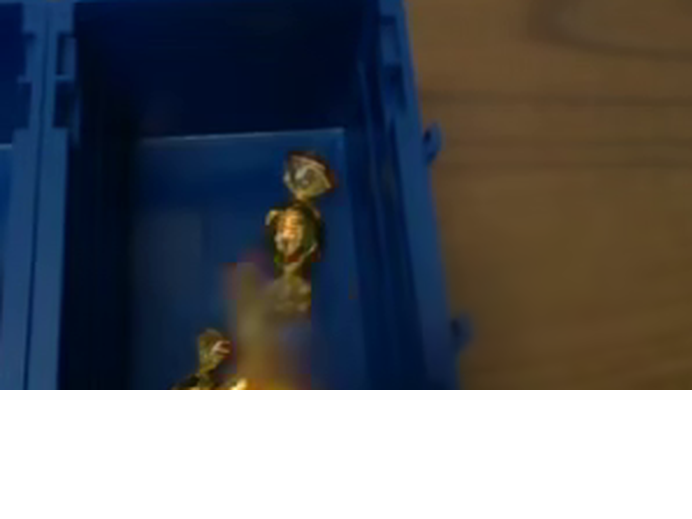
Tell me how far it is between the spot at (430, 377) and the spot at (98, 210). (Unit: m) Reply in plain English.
The direct distance between the spot at (430, 377) and the spot at (98, 210) works out to 0.11 metres.
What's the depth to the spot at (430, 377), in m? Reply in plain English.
Looking through the camera, the spot at (430, 377) is about 0.18 metres away.
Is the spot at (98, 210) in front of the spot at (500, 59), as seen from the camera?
Yes
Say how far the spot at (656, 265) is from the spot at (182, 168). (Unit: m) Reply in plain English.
Straight-line distance, the spot at (656, 265) to the spot at (182, 168): 0.18 metres.
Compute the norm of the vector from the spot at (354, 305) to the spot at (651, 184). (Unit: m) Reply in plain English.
The real-world distance between the spot at (354, 305) and the spot at (651, 184) is approximately 0.13 metres.
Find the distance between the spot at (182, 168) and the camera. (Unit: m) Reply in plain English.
From the viewpoint of this photo, the spot at (182, 168) is 0.27 metres away.
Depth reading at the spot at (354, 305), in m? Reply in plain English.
The camera depth at the spot at (354, 305) is 0.26 metres.
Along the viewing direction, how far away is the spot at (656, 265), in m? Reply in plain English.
Measured from the camera, the spot at (656, 265) is 0.29 metres away.
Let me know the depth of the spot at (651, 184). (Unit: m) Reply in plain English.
The depth of the spot at (651, 184) is 0.30 metres.
